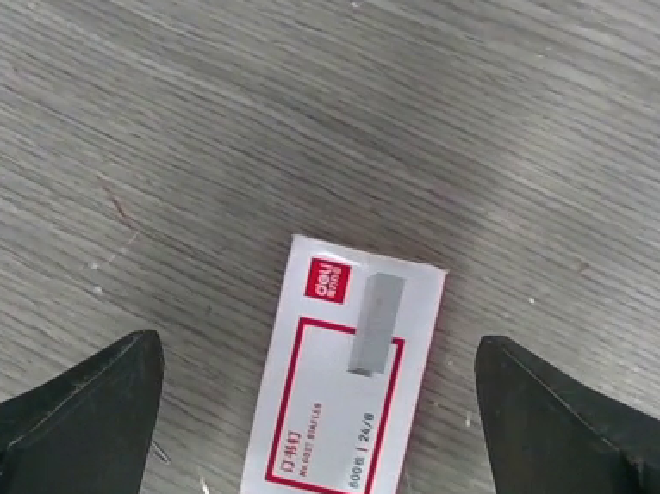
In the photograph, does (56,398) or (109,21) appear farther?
(109,21)

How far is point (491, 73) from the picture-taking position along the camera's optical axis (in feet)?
0.567

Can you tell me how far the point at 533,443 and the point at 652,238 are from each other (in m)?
0.086

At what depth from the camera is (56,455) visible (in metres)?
0.092

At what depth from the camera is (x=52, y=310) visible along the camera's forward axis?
183 mm

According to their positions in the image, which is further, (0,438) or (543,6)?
(543,6)

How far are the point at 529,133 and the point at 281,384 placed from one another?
89 millimetres

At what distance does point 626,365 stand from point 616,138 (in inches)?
2.29

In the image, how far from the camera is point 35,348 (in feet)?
0.602

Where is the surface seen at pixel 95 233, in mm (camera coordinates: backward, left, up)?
(-181, 63, 4)

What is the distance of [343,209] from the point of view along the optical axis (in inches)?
6.96

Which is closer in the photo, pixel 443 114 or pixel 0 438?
pixel 0 438

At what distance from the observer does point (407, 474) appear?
178 millimetres

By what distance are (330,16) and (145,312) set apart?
91 millimetres

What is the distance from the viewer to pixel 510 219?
6.85 inches

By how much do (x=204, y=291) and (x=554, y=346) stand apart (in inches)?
3.65

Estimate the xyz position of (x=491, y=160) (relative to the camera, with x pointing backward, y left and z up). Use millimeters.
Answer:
(-174, -41, 22)

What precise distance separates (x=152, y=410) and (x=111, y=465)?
0.028m

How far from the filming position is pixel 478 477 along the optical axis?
17.7cm

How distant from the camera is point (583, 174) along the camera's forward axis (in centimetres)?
17.2

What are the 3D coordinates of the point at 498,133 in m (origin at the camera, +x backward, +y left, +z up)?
(-0.173, -0.043, 0.029)
